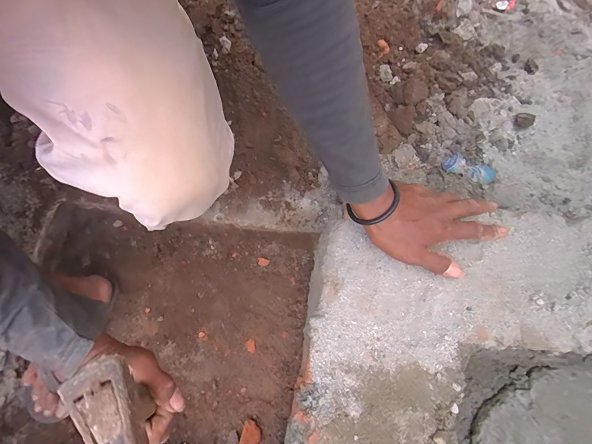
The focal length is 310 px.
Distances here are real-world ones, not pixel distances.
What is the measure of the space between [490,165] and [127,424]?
605 mm

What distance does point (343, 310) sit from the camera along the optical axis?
328 mm

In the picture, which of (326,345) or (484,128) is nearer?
(326,345)

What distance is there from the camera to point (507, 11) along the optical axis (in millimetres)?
677

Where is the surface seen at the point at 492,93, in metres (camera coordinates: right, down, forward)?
(0.362, -0.236, 0.576)

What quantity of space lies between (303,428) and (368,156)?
26.9 centimetres

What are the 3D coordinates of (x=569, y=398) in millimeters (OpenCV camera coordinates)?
(410, 264, 467)

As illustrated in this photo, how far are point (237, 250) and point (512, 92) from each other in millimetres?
618

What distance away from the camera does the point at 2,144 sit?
53.1cm

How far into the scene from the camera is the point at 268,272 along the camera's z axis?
63.5 cm

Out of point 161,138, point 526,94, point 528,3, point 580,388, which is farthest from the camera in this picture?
point 528,3

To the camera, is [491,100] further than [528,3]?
No

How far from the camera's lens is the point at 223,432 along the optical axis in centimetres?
53.2

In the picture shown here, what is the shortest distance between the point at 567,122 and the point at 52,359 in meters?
0.83

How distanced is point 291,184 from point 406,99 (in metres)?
0.25

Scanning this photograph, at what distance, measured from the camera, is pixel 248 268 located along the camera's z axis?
63.9 cm

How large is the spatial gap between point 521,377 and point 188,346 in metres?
0.56

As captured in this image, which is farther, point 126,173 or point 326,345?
point 326,345

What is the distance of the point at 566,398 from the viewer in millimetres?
466

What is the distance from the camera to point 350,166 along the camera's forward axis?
0.966 feet

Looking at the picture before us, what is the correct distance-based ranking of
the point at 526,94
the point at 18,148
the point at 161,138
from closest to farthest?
the point at 161,138, the point at 18,148, the point at 526,94

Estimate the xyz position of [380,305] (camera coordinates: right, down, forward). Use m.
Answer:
(0.090, 0.089, 0.331)

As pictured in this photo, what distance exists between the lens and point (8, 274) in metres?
0.30
